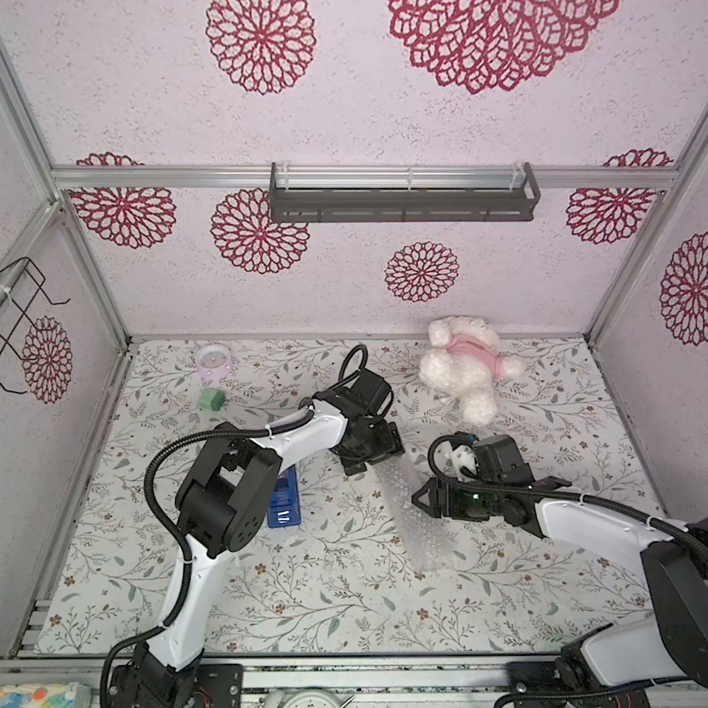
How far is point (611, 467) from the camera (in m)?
1.007
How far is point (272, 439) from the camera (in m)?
0.609
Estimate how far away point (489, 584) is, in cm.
86.3
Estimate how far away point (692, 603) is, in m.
0.438
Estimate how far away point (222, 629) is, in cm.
81.4
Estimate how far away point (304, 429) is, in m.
0.657
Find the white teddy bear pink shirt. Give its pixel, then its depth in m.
(464, 370), 1.054 m
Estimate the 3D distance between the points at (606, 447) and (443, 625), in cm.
51.7
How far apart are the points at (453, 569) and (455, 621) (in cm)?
8.5
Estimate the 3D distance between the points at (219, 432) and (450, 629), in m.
0.524
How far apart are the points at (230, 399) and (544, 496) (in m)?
0.708
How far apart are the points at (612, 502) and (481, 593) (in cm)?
36.3
